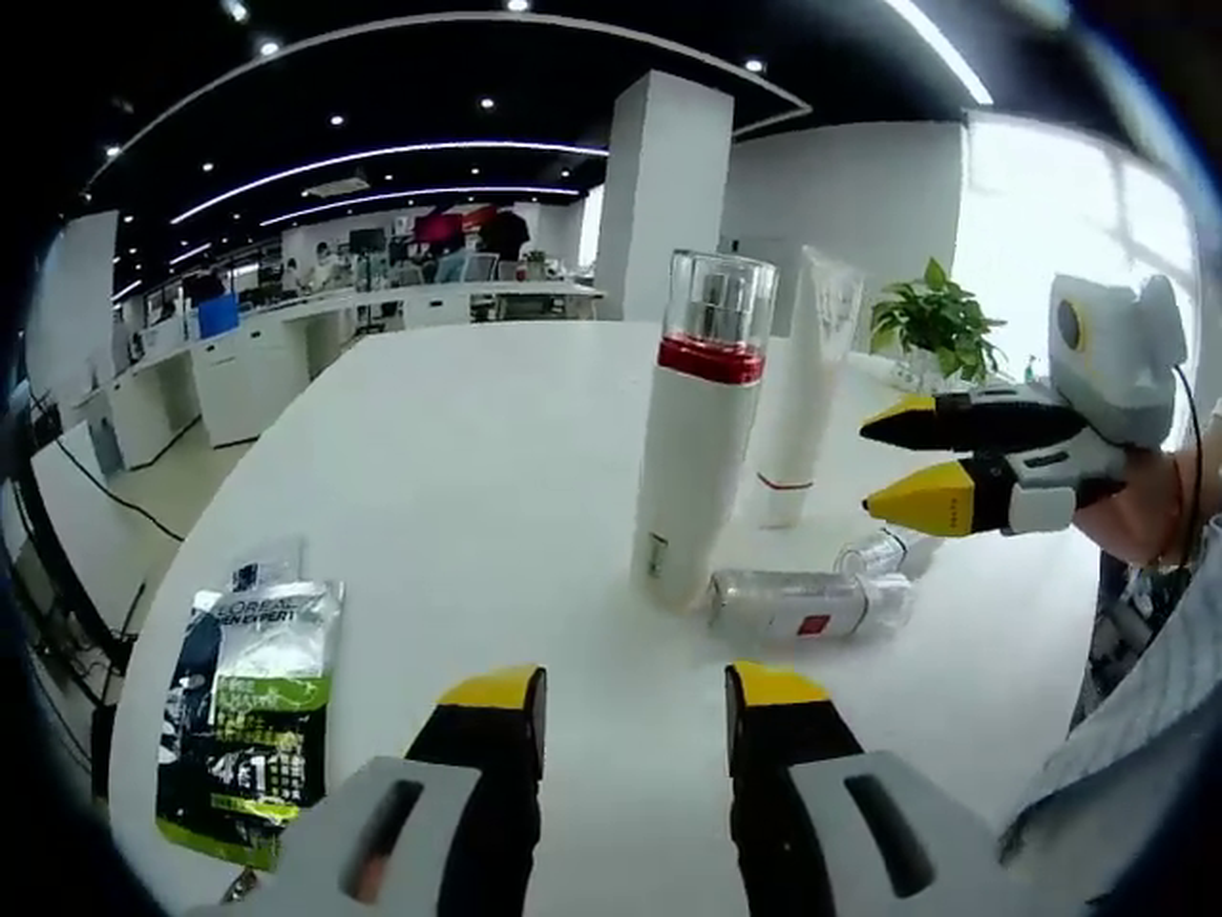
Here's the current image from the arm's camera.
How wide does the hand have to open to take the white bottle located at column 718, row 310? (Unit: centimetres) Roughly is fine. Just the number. 4
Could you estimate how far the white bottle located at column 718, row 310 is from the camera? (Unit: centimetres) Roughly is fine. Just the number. 14
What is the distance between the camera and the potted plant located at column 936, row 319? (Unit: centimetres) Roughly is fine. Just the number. 71
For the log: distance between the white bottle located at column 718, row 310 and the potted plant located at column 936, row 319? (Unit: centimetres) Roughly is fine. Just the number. 98
